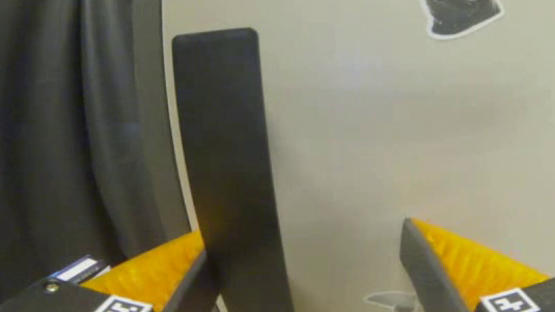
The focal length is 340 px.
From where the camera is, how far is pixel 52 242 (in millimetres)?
654

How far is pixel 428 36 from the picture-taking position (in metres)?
0.124

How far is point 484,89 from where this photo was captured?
4.90 inches

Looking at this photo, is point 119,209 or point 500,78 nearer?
point 500,78

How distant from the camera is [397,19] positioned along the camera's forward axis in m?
0.124

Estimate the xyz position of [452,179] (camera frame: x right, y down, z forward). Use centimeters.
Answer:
(7.6, 1.5, 13.7)

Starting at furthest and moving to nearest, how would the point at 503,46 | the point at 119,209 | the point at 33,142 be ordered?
the point at 119,209
the point at 33,142
the point at 503,46

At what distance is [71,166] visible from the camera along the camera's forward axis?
2.328 feet

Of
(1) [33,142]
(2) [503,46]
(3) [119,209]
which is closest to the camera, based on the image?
(2) [503,46]

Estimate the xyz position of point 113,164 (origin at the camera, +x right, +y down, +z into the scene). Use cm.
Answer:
(-40.3, 3.9, 77.4)

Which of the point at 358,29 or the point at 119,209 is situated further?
the point at 119,209

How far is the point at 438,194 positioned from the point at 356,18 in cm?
9.6

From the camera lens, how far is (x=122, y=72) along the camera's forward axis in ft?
2.441

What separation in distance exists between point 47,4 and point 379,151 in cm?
87.0

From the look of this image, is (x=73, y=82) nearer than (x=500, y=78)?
No

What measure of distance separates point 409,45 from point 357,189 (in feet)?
0.244

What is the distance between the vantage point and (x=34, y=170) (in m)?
0.636

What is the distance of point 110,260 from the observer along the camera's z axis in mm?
764

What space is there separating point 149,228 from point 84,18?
62.9 cm

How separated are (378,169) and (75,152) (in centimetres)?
78.4

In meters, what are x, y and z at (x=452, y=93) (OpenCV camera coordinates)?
(0.074, -0.028, 0.128)

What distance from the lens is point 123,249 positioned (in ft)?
2.672

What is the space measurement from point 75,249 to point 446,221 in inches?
32.84
